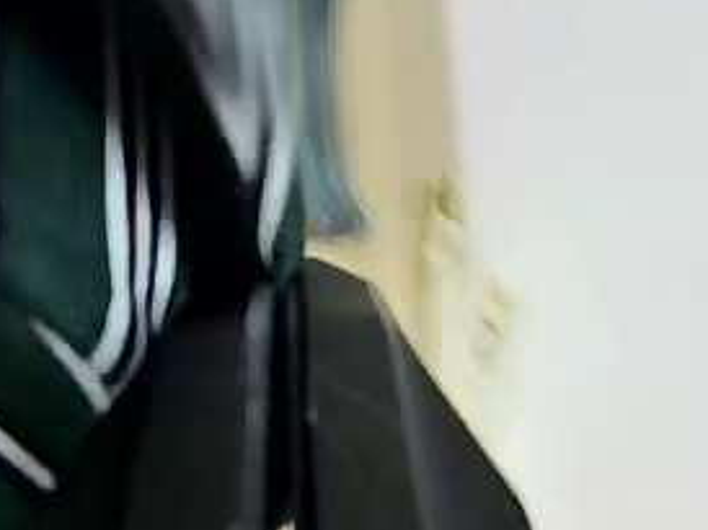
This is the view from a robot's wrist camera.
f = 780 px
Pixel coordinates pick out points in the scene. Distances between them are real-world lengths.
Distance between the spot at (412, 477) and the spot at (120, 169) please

51 millimeters.

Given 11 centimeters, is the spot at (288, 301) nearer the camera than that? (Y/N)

Y.

